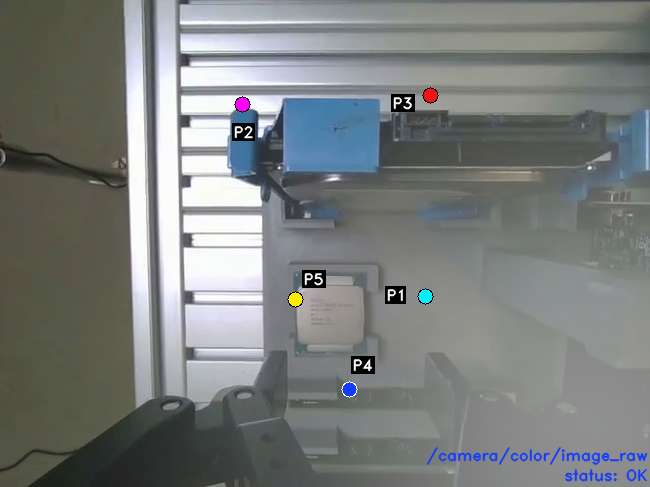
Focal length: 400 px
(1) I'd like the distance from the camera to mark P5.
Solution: 24.9 centimetres.
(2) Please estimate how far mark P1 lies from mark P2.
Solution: 17.2 centimetres.
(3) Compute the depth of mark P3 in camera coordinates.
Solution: 25.6 centimetres.
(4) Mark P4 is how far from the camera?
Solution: 26.0 centimetres.
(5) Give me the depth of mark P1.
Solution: 25.8 centimetres.
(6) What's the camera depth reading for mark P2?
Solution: 26.0 centimetres.
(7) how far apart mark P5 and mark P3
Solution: 15.6 centimetres.
